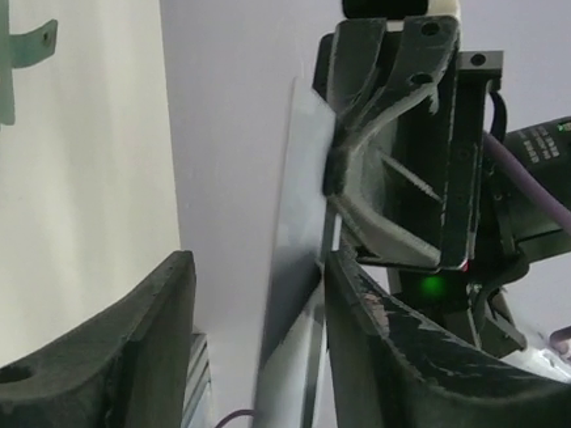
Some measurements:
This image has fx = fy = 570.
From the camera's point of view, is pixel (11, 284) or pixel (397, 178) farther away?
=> pixel (11, 284)
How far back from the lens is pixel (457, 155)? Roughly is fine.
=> 22 centimeters
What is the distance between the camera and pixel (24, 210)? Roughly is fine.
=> 35 centimeters
